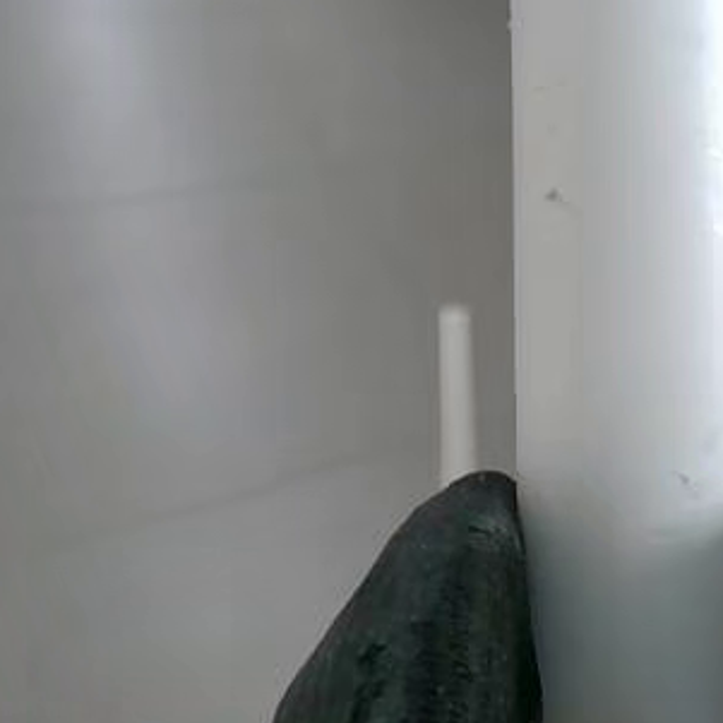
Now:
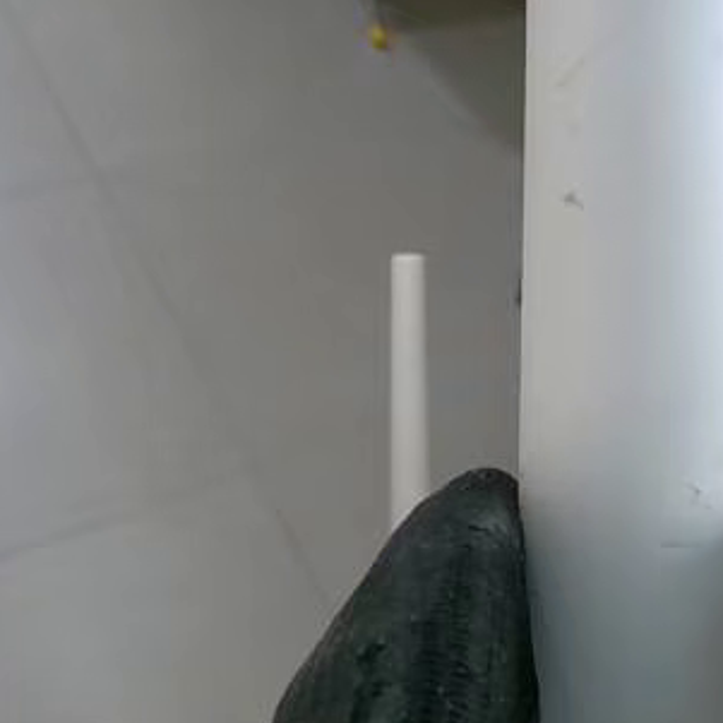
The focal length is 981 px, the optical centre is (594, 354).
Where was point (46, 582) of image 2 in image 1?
[272, 529]
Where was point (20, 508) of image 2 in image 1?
[251, 461]
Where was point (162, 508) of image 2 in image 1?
[373, 471]
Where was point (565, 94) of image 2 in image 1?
moved
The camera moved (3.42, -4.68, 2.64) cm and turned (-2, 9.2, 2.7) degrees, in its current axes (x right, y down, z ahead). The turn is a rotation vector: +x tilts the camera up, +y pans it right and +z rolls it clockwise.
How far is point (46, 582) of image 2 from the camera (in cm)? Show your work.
In image 1: (272, 529)
Lens distortion: small
Corrected for the turn = (272, 529) rotated by (2, -9.2, -2.7) degrees = (97, 524)
Shift in y = 524 - 582 = -58 px
Pixels from centre = 524 - 354 = 170 px
Depth = (focal length * move down - pixels from centre * move ahead) / shift = (981 * (-4.68) - 170 * 2.64) / (-58) = (-4591.08 - 448.8) / (-58) = -5039.88 / (-58) = 86.9 cm
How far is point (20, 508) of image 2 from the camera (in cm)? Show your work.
In image 1: (251, 461)
Lens distortion: small
Corrected for the turn = (251, 461) rotated by (2, -9.2, -2.7) degrees = (69, 454)
Shift in y = 454 - 508 = -54 px
Pixels from centre = 454 - 354 = 100 px
Depth = (focal length * move down - pixels from centre * move ahead) / shift = (981 * (-4.68) - 100 * 2.64) / (-54) = (-4591.08 - 264) / (-54) = -4855.08 / (-54) = 89.9 cm
